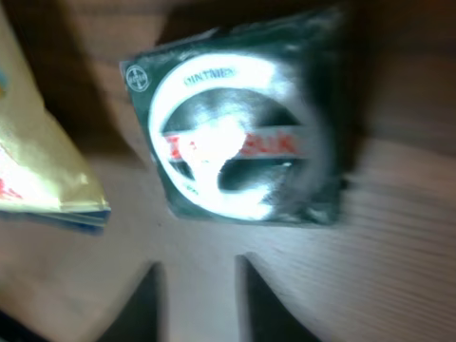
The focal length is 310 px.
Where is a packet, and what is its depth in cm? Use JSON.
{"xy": [234, 89], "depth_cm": 8.8}
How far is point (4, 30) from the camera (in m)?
0.123
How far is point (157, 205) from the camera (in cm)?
17.0
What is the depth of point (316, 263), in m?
0.141
